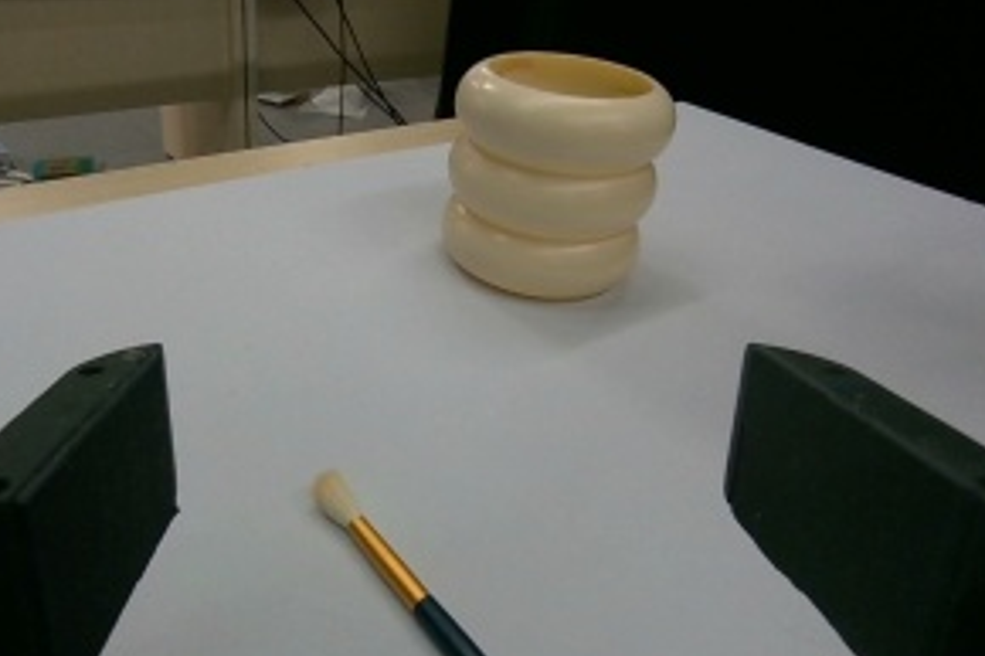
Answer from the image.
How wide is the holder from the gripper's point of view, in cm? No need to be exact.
10 centimeters

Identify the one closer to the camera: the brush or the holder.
The brush

